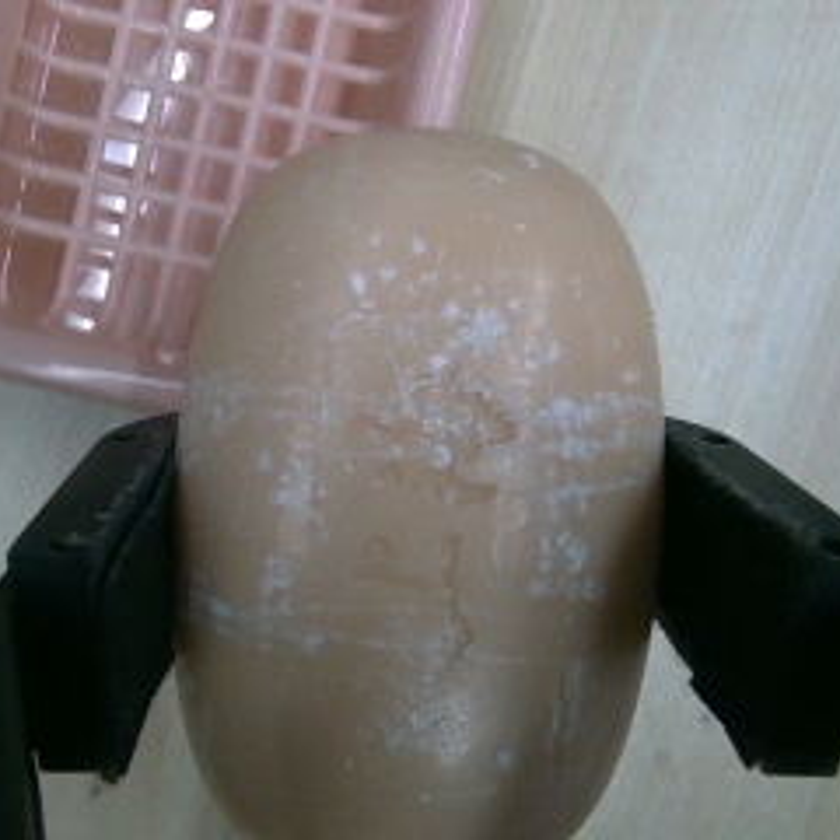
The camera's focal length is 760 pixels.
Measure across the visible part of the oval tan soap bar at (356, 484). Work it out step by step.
Physical size ≈ 5.1 cm
Opposite edges: (180, 484), (659, 484)
Size in the image = 659 - 180 = 479 px
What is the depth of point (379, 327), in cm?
7.3
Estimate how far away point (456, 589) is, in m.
0.072
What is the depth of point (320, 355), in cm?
7.3
